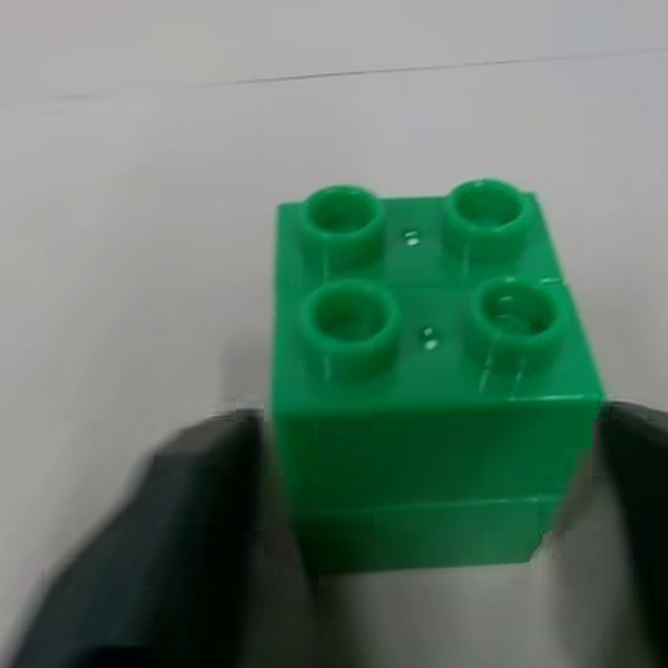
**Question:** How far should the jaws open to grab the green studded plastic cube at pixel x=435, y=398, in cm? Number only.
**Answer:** 3.6

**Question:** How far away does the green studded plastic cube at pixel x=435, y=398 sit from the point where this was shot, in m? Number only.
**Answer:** 0.073

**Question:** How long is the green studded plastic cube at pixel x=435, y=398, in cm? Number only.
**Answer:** 5.2

